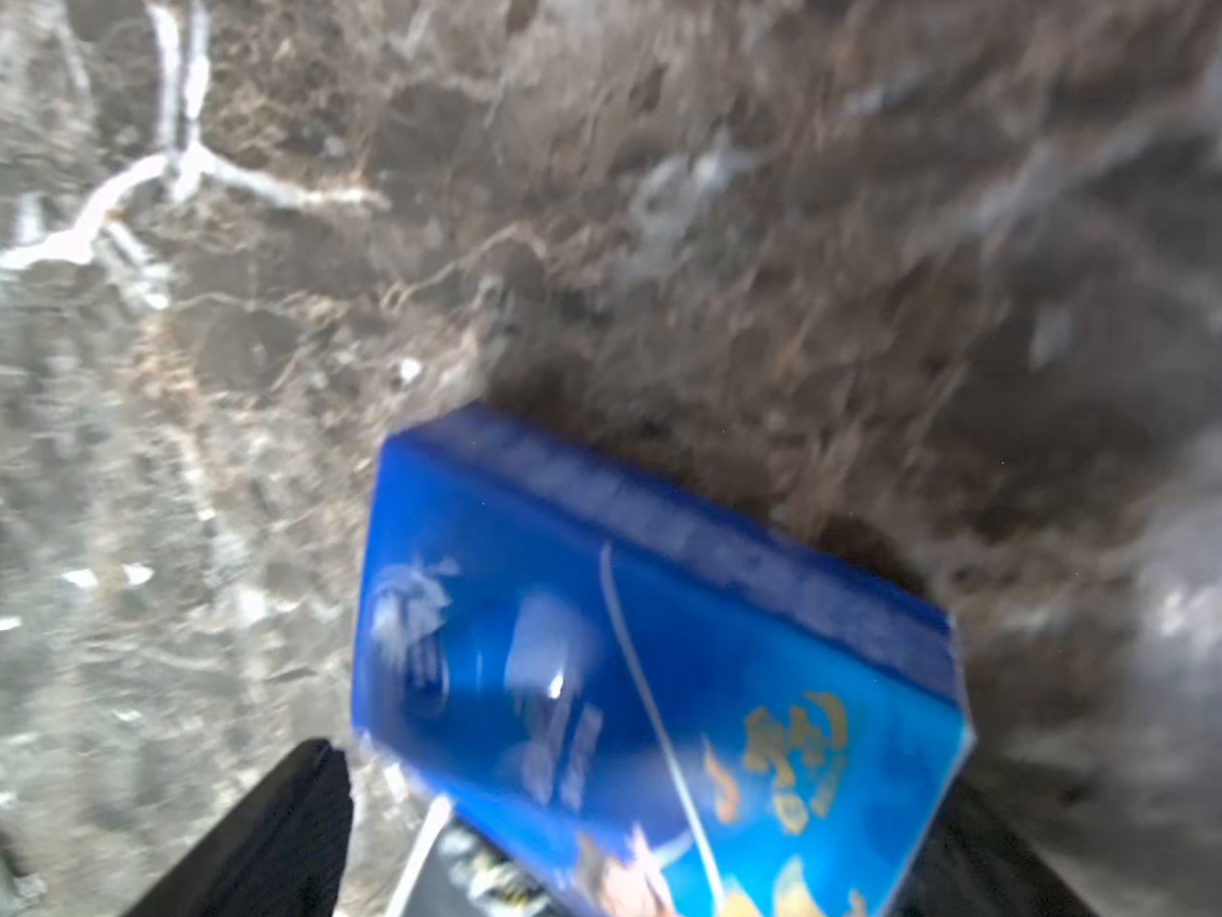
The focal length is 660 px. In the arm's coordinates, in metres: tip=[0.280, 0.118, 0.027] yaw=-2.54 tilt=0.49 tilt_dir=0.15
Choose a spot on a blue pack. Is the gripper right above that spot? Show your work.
Blue pack: pixel (679, 704)
Where the gripper would land: (604, 765)
Offset right in the image ≈ 0.014 m
Offset up in the image ≈ 0.022 m
Image right, in the arm's axes = (cos(yaw), sin(yaw)) = (cos(-2.54), sin(-2.54)) = (-0.824, -0.566)
Image up, in the arm's axes = (-sin(yaw), cos(yaw)) = (0.566, -0.824)
Move = offset right × image right + offset up × image up = 0.014 × (-0.824, -0.566) + 0.022 × (0.566, -0.824) = (0.001, -0.026) m
Target = tip + move = (0.280, 0.118) + (0.001, -0.026) = (0.281, 0.092) m
Length of the move = √(0.001² + (-0.026)²) = 0.026 m
Lined up (within 0.02 m)? 0.026 ≥ 0.02, so no
